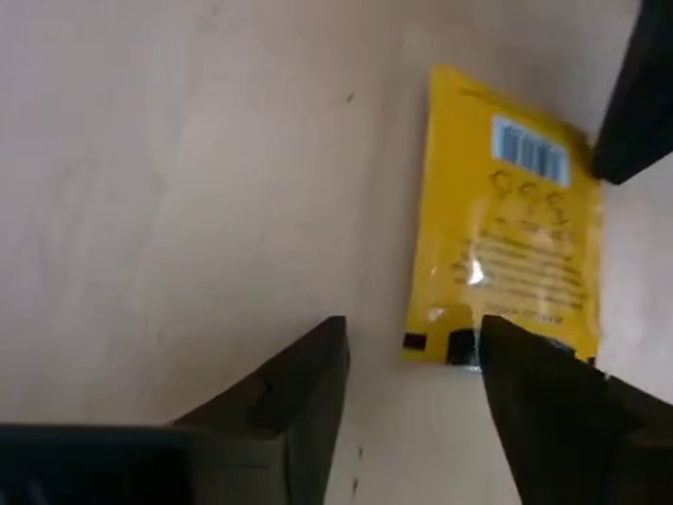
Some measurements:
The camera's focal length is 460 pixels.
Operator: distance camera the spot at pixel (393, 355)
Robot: Approximately 11.1 centimeters
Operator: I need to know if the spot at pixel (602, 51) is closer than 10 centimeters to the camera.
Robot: No
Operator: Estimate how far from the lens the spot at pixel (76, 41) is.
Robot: Approximately 10.1 centimeters
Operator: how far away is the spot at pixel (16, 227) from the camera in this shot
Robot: Approximately 9.3 centimeters
